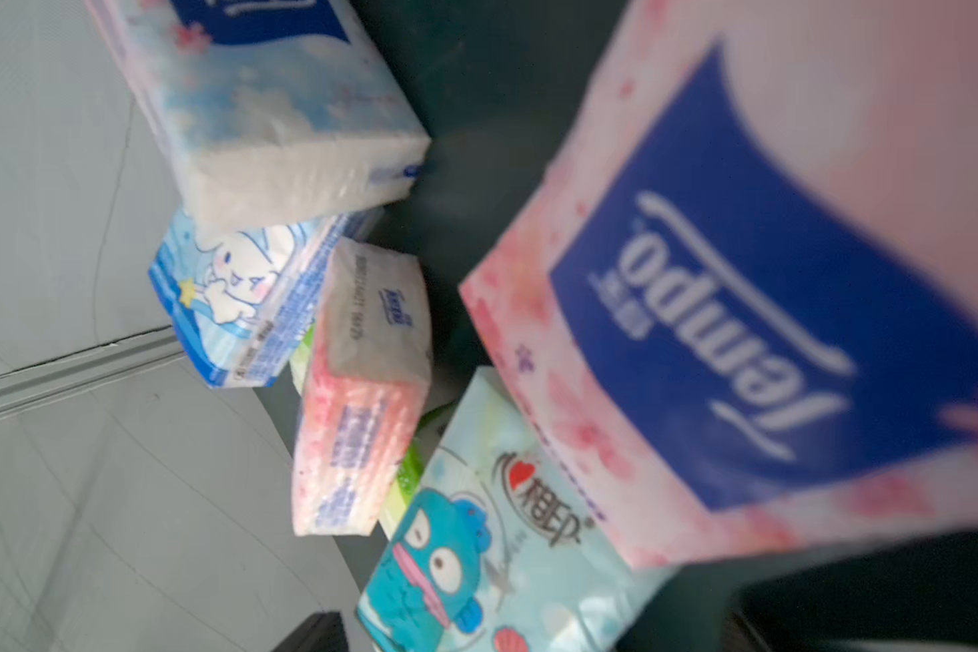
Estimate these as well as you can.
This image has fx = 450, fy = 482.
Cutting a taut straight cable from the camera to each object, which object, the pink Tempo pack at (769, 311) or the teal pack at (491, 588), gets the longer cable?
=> The teal pack
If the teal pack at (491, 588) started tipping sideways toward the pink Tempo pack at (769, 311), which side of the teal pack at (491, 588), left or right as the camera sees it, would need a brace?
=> Right
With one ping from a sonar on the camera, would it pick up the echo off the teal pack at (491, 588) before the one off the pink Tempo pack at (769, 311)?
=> No
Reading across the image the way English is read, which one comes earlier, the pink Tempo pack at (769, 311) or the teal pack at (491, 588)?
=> The teal pack
